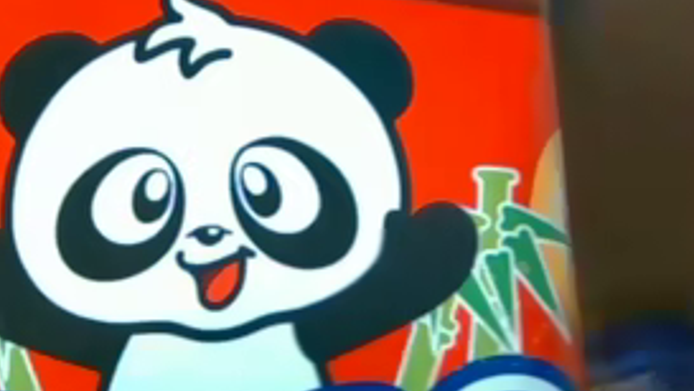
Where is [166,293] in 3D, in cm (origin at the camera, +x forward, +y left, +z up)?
(6.2, 1.4, -0.8)

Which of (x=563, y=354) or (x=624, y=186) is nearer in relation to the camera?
(x=563, y=354)

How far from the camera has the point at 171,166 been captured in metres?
0.065

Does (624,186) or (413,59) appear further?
(624,186)

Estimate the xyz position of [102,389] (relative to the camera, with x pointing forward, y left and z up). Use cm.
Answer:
(6.0, 1.8, -1.5)

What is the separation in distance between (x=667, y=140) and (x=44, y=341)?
0.253m

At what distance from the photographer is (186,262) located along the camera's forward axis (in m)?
0.063

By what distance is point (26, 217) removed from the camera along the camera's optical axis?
63mm

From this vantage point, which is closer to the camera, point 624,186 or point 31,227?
point 31,227

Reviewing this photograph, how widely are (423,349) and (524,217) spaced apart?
0.044 ft

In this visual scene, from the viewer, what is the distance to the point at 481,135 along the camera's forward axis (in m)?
0.069

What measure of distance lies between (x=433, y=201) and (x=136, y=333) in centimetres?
2.5

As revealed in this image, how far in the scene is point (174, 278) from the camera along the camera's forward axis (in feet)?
0.206

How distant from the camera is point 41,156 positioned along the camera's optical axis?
65mm

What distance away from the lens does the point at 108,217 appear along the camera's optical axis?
0.209 ft

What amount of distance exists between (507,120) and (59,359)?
0.132 feet

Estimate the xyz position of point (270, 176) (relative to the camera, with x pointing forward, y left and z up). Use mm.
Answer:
(66, 6, 1)

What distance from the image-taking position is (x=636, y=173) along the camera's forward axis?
0.909ft

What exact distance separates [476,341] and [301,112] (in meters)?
0.023

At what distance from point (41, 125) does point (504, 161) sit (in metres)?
0.037

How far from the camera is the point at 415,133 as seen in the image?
0.223 feet
